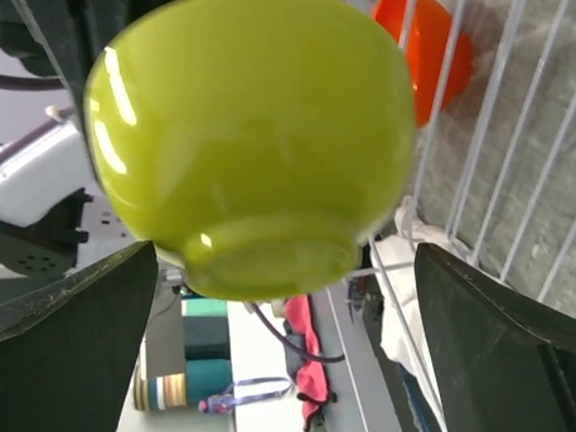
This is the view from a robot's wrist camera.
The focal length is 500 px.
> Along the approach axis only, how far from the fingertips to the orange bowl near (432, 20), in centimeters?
22.4 centimeters
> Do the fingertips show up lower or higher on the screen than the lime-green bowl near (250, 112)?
lower
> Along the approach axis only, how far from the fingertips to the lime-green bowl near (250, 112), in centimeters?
1.2 centimeters
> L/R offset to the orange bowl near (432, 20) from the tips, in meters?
0.094 meters right
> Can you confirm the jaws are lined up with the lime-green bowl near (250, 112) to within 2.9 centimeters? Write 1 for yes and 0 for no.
0
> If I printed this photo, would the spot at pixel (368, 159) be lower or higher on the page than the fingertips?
higher
